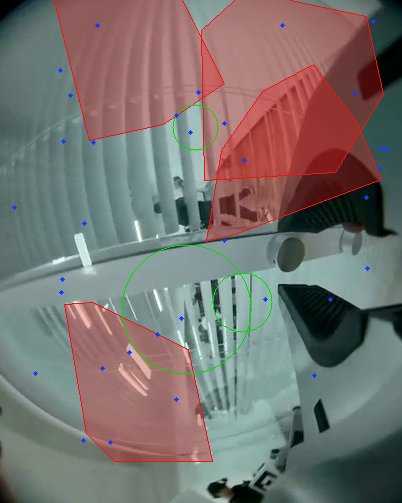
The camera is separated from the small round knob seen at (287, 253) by 0.097 m.
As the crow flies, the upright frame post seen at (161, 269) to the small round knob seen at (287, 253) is 0.099 m.
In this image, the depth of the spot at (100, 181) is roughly 0.104 m.
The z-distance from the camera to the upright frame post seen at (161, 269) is 0.105 m.
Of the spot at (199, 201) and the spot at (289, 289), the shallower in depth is the spot at (289, 289).
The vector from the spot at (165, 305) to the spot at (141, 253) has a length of 0.081 m.
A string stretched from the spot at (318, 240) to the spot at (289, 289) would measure 0.061 m.
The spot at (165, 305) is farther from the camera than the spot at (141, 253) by 0.052 m.
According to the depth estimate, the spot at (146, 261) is 0.104 m from the camera.
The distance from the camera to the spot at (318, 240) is 0.104 m.
